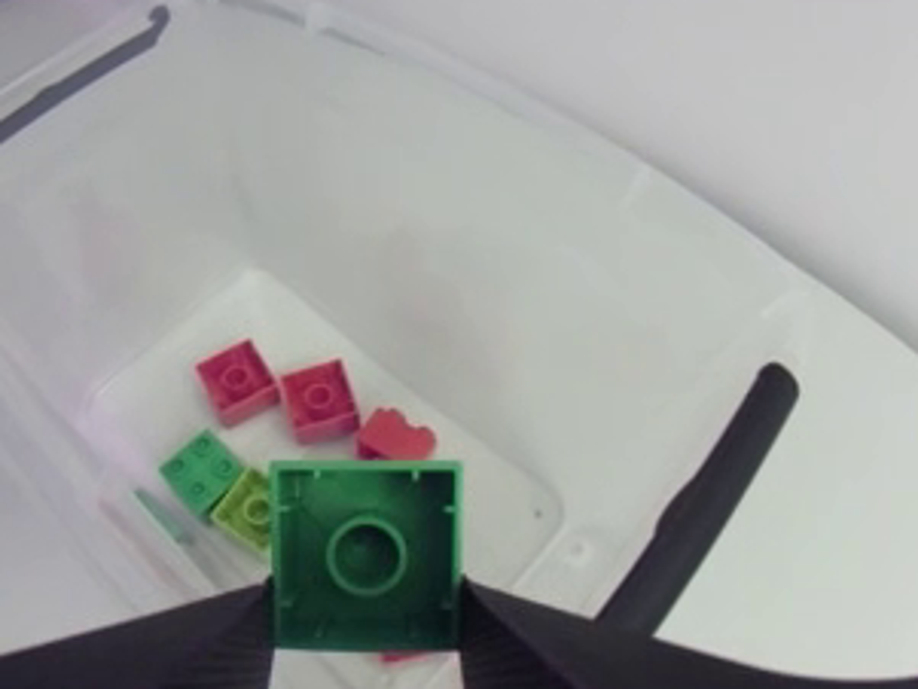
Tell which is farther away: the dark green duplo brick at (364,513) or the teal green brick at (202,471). The teal green brick
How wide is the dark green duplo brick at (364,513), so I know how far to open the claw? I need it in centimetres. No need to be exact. 3cm
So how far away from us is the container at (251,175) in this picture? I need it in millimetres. 342mm
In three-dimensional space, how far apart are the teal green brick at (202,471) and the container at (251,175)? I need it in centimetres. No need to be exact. 15cm
